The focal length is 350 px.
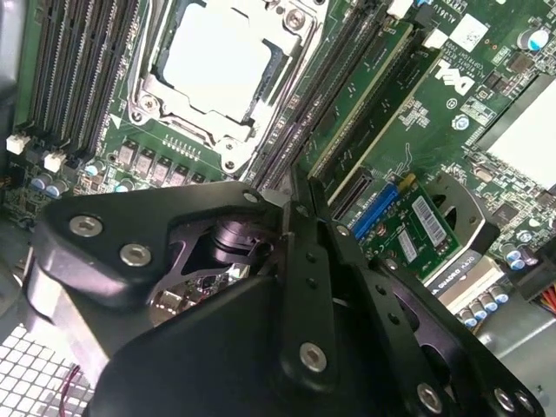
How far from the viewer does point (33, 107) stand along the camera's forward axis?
0.182 meters

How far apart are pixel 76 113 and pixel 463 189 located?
0.197 meters

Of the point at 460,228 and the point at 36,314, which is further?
the point at 460,228

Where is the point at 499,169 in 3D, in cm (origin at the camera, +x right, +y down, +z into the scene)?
(12.2, -2.0, 18.7)

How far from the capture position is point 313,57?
0.163m

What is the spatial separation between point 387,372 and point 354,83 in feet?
0.426

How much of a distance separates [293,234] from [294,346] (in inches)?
1.75

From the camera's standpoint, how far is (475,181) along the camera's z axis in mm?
192

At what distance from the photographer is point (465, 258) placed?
0.134 meters

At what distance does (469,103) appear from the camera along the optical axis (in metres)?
0.171

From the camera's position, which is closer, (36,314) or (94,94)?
(36,314)

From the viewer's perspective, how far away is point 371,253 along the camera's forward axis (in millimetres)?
184

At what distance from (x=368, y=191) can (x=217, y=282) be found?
12.0cm

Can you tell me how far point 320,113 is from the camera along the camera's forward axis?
17.7 cm

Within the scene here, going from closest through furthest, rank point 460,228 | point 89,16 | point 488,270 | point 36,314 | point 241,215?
1. point 36,314
2. point 241,215
3. point 460,228
4. point 89,16
5. point 488,270

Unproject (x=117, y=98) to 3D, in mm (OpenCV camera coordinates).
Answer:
(-84, -57, 181)

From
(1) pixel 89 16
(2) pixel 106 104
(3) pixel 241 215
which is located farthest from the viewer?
(2) pixel 106 104

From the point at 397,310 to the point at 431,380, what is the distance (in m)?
0.021

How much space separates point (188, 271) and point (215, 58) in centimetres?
10.6

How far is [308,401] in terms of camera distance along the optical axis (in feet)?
0.201

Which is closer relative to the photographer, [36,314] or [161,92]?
[36,314]

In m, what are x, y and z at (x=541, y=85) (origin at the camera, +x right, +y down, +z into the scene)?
(0.124, -0.056, 0.159)

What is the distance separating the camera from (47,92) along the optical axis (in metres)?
0.180
